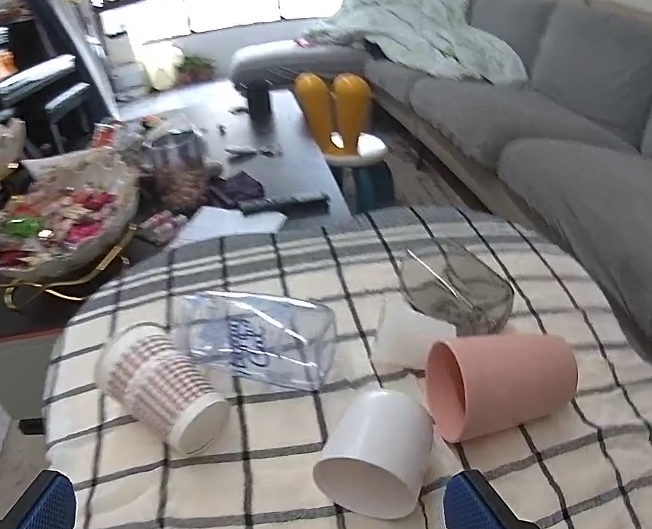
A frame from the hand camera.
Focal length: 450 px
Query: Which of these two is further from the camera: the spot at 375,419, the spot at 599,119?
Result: spot at 599,119
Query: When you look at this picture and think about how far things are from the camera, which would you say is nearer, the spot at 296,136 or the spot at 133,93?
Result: spot at 296,136
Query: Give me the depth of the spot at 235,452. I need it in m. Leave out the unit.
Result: 0.30
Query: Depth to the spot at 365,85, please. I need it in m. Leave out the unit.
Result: 1.25
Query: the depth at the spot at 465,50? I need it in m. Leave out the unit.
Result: 1.85
